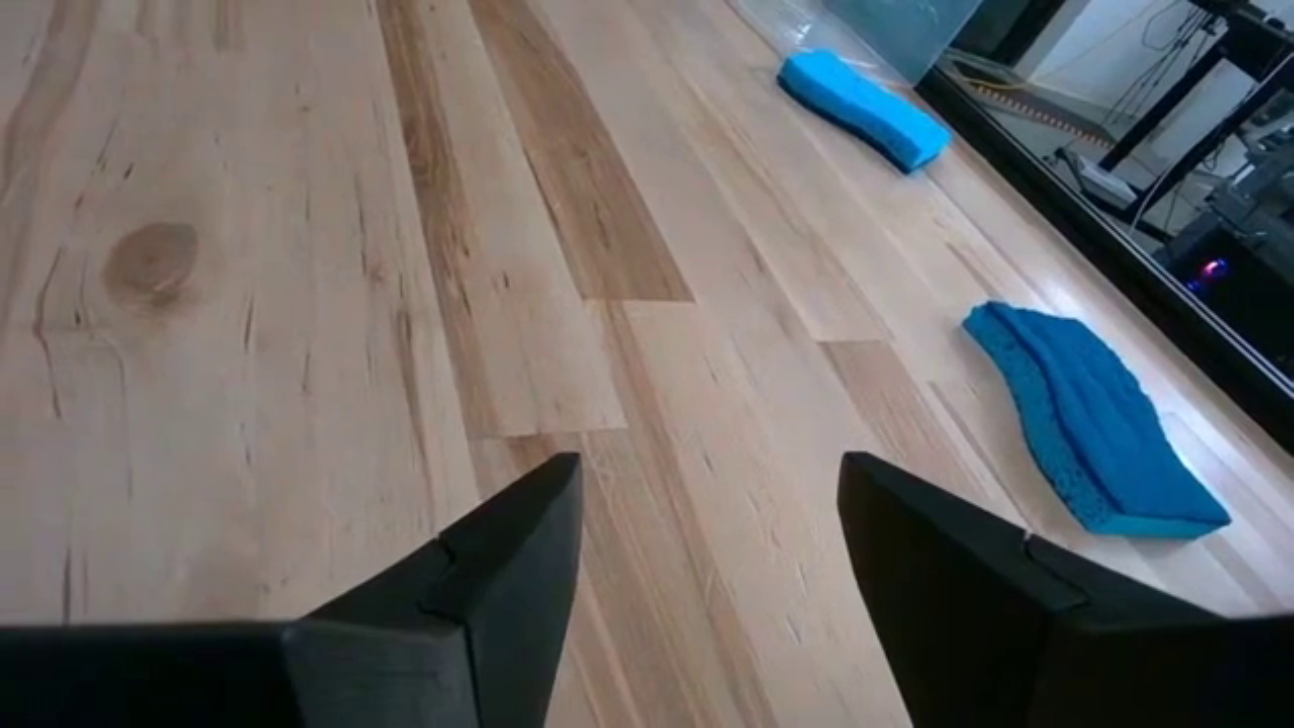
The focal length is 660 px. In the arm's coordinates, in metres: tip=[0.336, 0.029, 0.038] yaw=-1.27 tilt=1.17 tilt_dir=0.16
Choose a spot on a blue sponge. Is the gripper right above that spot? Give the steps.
Blue sponge: at (1129, 492)
Where the gripper would land: (632, 608)
Error right in the picture: about 0.174 m
Error up in the picture: about 0.063 m
Picture right, in the arm's axes = (cos(yaw), sin(yaw)) = (cos(-1.27), sin(-1.27)) = (0.296, -0.955)
Picture up, in the arm's axes = (-sin(yaw), cos(yaw)) = (0.955, 0.296)
Move = error right * picture right + error up * picture up = 0.174 * (0.296, -0.955) + 0.063 * (0.955, 0.296) = (0.112, -0.148) m
New position = tip + move = (0.336, 0.029) + (0.112, -0.148) = (0.448, -0.119) m
Distance to move = sqrt(0.112^2 + (-0.148)^2) = 0.186 m
Lined up (within 0.02 m)? 0.186 >= 0.02, so no
